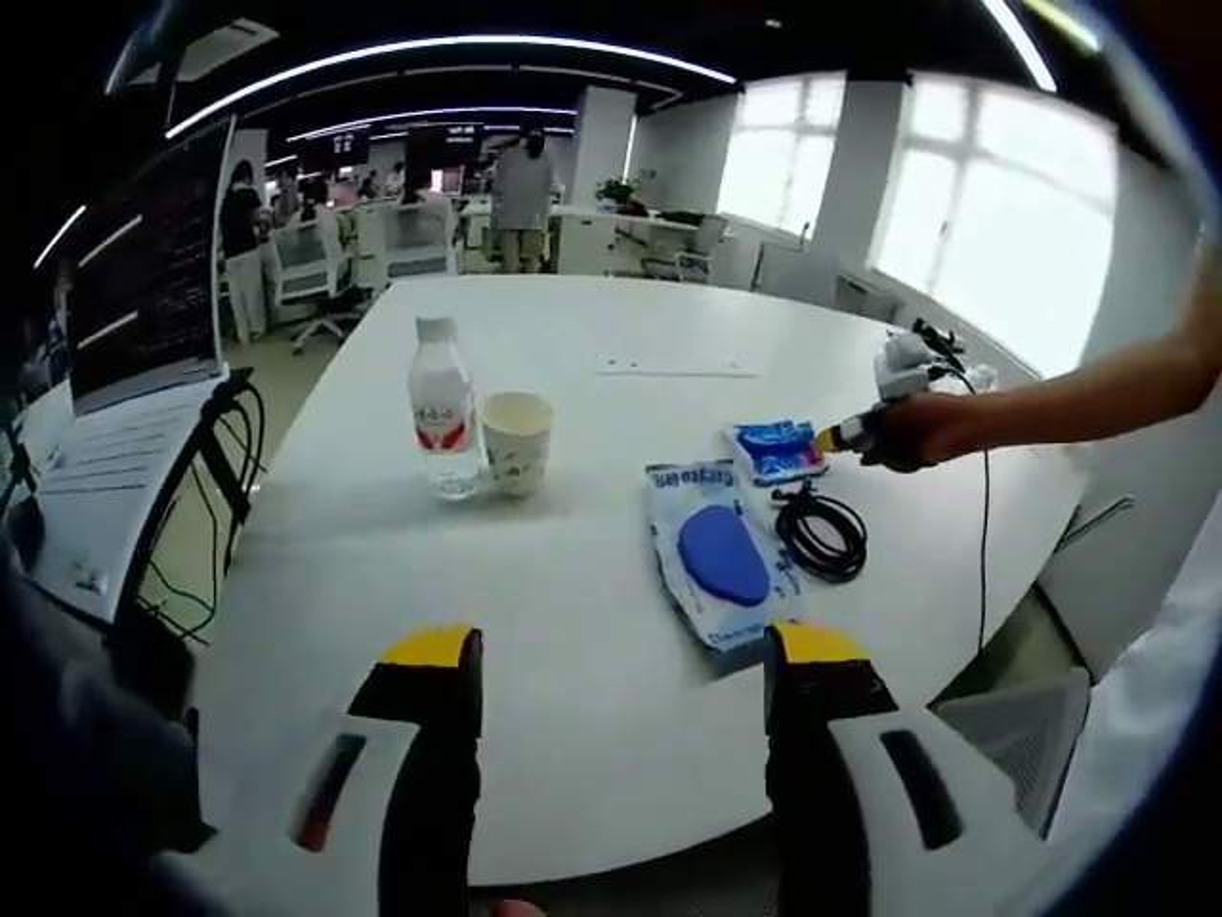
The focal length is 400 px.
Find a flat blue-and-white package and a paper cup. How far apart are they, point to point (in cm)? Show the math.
Flat blue-and-white package: pixel (716, 556), depth ≈ 33.9 cm
Paper cup: pixel (516, 442), depth ≈ 32.5 cm
Offset across the image ≈ 19.7 cm
Depth offset = 33.9 - 32.5 = 1.4 cm
Straight-line distance = √(offset across the image² + depth offset²) = √(19.7² + 1.4²) = 19.7 cm
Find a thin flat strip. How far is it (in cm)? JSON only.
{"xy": [655, 363], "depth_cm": 64.9}
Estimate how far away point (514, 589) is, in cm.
29.8
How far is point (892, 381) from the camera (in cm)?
36.9
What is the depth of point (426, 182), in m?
2.193
